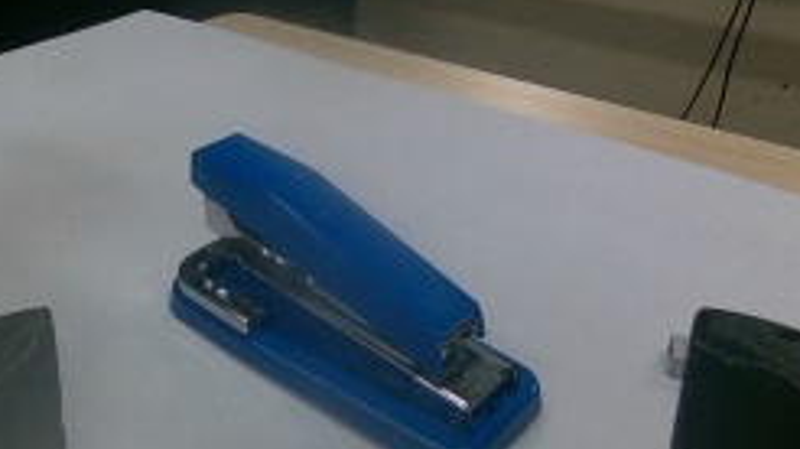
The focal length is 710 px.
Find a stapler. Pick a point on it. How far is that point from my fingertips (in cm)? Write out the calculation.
Where the fingertips would meet: at (356, 346), depth ≈ 11.2 cm
Stapler: at (310, 291), depth ≈ 23.2 cm
Ahead = object depth - fingertip depth = 23.2 - 11.2 = 12.0 cm
Right of the fingertips ≈ -0.5 cm
Down from the fingertips ≈ -0.9 cm
Distance = sqrt(ahead^2 + right^2 + down^2) = sqrt(12.0^2 + (-0.5)^2 + (-0.9)^2) = 12.0 cm
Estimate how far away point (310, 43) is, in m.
0.563
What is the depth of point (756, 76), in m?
1.240
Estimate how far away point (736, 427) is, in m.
0.077
